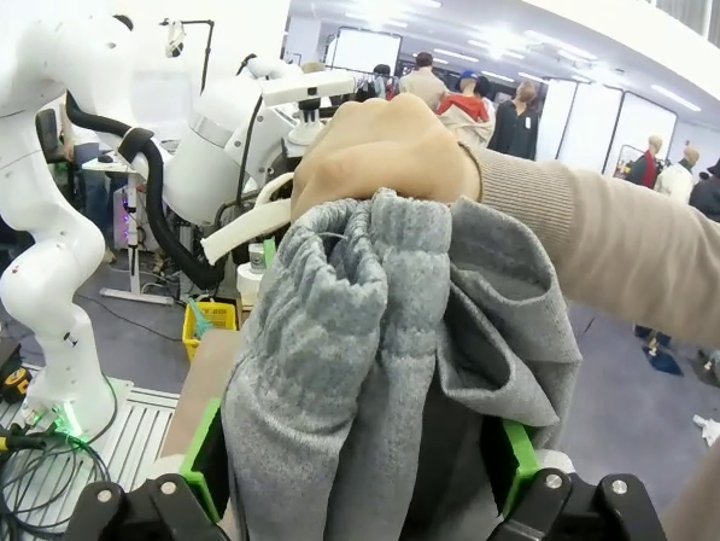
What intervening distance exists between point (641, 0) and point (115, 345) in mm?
5267

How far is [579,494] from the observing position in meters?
0.088

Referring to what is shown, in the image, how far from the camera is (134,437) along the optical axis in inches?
29.18

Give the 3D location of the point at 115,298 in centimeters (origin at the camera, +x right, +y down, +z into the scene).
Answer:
(-150.2, 16.1, 240.7)

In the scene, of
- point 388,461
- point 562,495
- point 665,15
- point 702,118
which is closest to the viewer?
point 562,495

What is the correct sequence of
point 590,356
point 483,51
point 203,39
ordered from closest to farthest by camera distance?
point 203,39
point 590,356
point 483,51

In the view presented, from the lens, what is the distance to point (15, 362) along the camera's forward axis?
2.516 ft

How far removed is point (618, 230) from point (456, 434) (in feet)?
0.735

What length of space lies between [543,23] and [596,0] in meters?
0.726

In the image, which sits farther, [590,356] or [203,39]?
[590,356]

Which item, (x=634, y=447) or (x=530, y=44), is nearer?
(x=634, y=447)

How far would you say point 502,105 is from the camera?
4.034 meters

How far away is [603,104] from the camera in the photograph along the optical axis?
4.534 meters

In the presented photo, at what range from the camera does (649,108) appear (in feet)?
13.623

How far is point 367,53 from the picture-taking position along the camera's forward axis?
5355mm

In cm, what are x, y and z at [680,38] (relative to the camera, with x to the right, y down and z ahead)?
(336.7, -251.0, 327.2)

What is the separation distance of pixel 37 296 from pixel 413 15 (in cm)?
583.3

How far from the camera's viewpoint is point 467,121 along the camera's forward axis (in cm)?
370.4

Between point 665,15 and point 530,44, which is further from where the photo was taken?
point 530,44

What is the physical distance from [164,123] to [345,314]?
8.653ft

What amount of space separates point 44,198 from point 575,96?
5.994m

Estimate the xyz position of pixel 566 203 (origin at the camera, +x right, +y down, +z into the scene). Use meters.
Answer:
(0.131, -0.044, 0.257)

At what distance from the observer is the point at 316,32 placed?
6173 mm
